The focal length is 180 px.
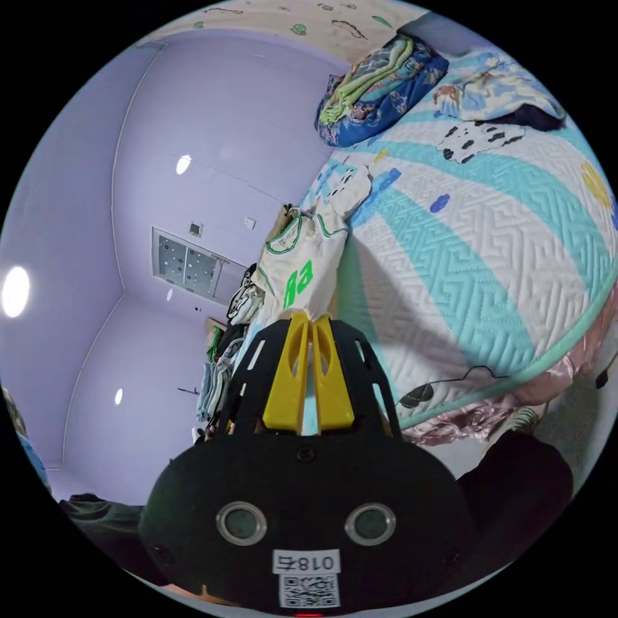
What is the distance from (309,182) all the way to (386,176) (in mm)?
1211

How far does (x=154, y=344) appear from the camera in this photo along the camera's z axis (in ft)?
7.411

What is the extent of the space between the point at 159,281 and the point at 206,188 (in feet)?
5.304

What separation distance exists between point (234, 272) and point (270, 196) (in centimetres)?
98.9

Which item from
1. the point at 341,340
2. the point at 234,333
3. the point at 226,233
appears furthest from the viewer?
the point at 226,233

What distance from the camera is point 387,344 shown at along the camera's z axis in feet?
0.604

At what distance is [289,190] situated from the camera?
51.49 inches

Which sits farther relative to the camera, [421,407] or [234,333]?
[234,333]

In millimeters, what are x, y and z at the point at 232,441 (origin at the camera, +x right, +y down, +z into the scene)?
(-24, 40, 46)

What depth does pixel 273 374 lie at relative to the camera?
0.076 m

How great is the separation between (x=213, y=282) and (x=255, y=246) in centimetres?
83.6

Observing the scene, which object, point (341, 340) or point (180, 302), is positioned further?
point (180, 302)

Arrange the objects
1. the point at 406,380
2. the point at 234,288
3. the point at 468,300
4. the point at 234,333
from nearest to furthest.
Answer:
1. the point at 468,300
2. the point at 406,380
3. the point at 234,333
4. the point at 234,288

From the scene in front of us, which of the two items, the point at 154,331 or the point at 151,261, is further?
the point at 154,331

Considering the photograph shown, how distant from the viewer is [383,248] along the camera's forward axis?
0.245 meters

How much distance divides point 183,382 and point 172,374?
0.688 feet

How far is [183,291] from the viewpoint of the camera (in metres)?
2.243

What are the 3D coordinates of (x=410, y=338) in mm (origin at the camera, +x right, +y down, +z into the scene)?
(101, 24, 162)

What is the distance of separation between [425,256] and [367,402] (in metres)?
0.180

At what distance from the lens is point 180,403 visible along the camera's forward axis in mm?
2100

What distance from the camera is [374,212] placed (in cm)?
30.6

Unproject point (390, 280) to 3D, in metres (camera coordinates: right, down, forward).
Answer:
(0.102, -0.042, 0.209)

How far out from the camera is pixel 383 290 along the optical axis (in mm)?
214
